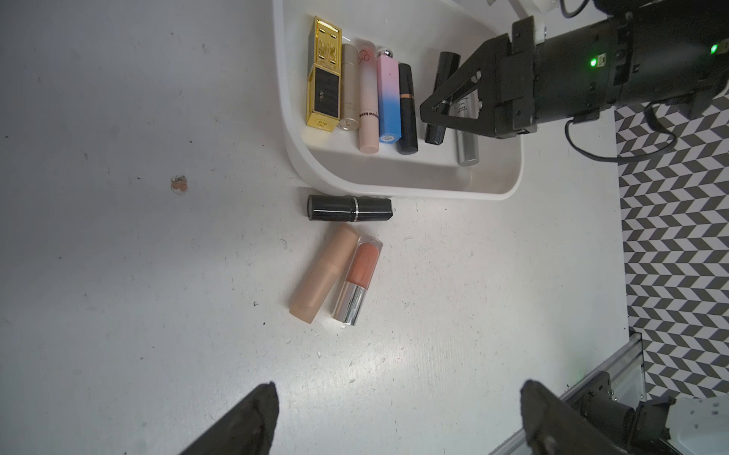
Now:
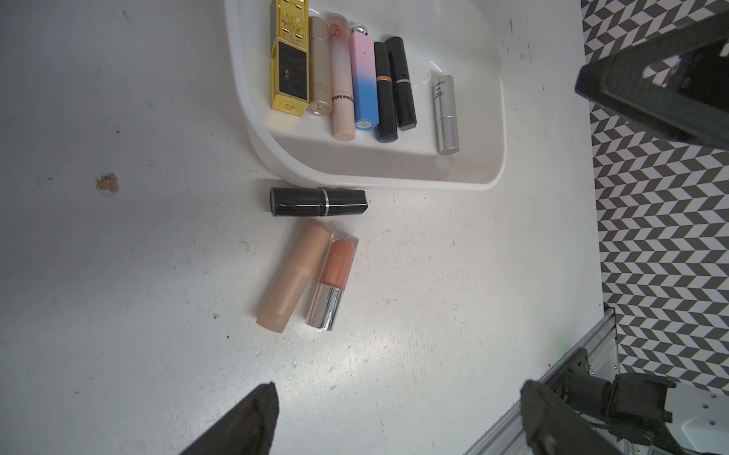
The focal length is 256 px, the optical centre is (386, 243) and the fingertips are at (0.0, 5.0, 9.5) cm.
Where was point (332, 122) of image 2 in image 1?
[358, 136]
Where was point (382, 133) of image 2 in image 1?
[404, 146]
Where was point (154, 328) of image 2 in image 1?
[205, 309]
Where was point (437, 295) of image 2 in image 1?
[454, 303]
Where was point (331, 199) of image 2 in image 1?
[360, 206]
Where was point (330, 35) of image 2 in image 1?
[360, 60]
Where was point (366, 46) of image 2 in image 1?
[391, 68]
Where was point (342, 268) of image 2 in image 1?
[366, 269]
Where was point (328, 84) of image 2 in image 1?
[356, 103]
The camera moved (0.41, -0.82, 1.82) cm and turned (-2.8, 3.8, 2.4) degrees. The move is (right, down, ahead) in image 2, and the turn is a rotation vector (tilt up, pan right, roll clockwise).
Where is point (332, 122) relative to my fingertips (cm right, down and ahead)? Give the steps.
In image 1: (358, 136)
Lens distortion: small
With the camera's turn undone = (358, 136) rotated by (2.8, -3.8, -2.4) degrees = (335, 121)
Shift in x = 335 - 332 = 3 px, too small to triangulate
Depth by eye ~ 22.8 cm
Right of the camera ~ -4.8 cm
Down from the camera ~ -10.3 cm
From the fingertips = (right, down, depth) - fingertips = (-4.8, -10.3, 22.8) - (0.0, 5.0, 9.5) = (-4.8, -15.3, 13.3) cm
Is that point where the fingertips would close? no
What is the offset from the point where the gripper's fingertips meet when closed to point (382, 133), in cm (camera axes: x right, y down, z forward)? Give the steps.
In image 1: (404, 146)
Lens distortion: small
With the camera's turn undone = (404, 146) rotated by (2.8, -3.8, -2.4) degrees = (383, 131)
Shift in y = 131 - 133 = -2 px, too small to triangulate
Depth by eye ~ 25.1 cm
Right of the camera ~ -0.3 cm
Down from the camera ~ -10.3 cm
From the fingertips = (right, down, depth) - fingertips = (-0.3, -10.3, 25.1) - (0.0, 5.0, 9.5) = (-0.3, -15.3, 15.6) cm
Is that point where the fingertips would close? no
